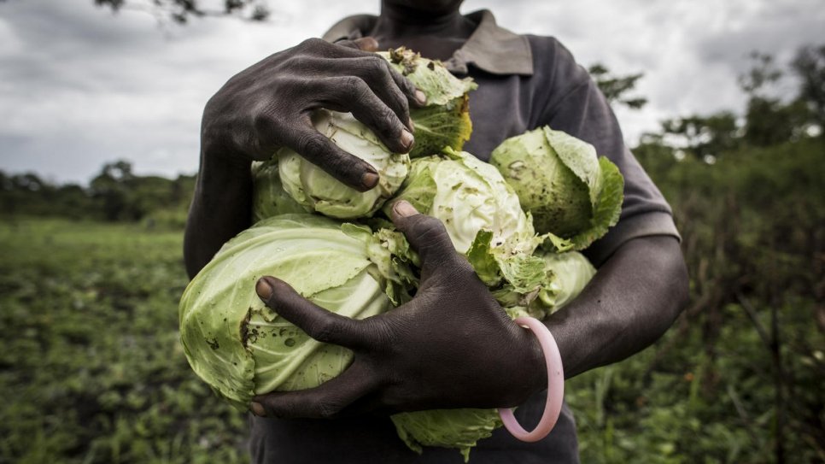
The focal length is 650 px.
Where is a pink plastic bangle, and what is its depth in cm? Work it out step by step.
Position in the image: (551, 386)
Edges: (534, 441), (547, 327)
Size in pixels = √((547 - 534)² + (441 - 327)²) = 115 px
Real size ≈ 7.0 cm
Distance from the camera = focal length × real size / size in pixels = 650 × 7.0 / 115 = 39.6 cm
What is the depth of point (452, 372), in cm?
41.0
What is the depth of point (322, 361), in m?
0.419
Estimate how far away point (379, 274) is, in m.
0.424
